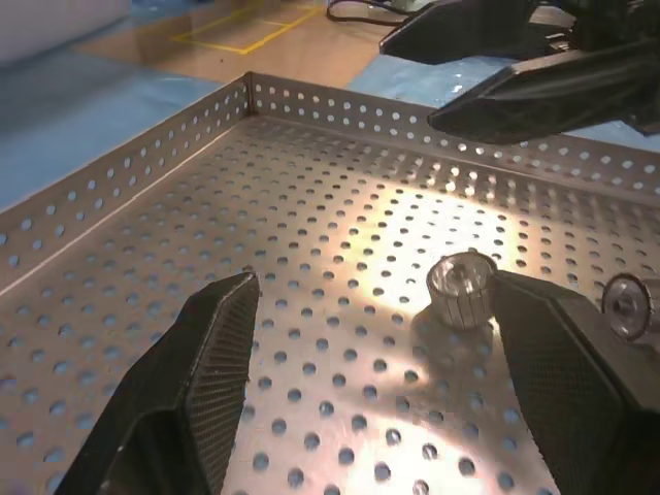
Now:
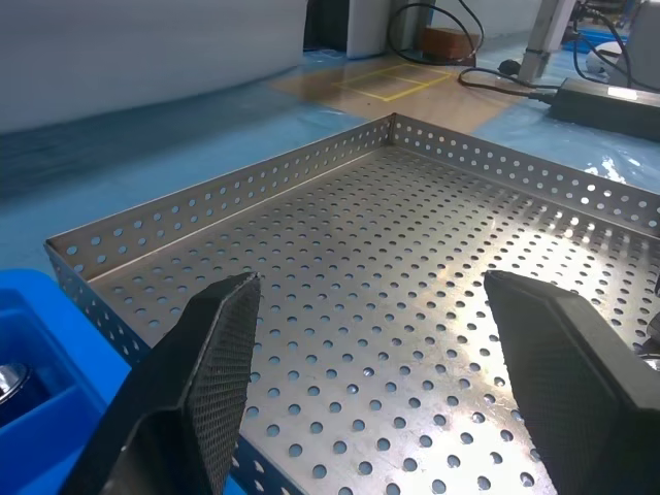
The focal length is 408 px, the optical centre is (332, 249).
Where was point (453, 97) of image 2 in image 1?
[324, 38]
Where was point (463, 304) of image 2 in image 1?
[380, 357]
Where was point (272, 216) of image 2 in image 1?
[86, 266]
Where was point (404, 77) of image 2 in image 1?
[264, 19]
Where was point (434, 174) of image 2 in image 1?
[315, 148]
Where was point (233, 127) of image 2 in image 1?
[28, 122]
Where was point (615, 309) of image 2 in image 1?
hidden
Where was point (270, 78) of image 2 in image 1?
[87, 40]
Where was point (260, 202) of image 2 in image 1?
[66, 246]
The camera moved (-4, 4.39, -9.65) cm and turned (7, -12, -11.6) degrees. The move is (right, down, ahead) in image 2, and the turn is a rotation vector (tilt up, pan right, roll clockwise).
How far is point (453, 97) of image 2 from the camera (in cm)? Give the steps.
In image 1: (324, 38)
Lens distortion: small
With the camera's turn undone = (324, 38) rotated by (-7, 12, 11.6) degrees = (445, 104)
Parallax in x = 445 - 453 = -8 px, too small to triangulate
Depth ≈ 69.1 cm
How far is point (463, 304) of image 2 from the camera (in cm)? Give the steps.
In image 1: (380, 357)
Lens distortion: small
With the camera's turn undone = (380, 357) rotated by (-7, 12, 11.6) degrees = (443, 436)
Parallax in y = 436 - 304 = 132 px
Pixels from centre = 436 - 249 = 187 px
Depth = (focal length × move down - pixels from centre × move ahead) / parallax = (408 × 4.39 - 187 × (-9.65)) / 132 = (1791.12 - (-1804.55)) / 132 = 3595.67 / 132 = 27.2 cm
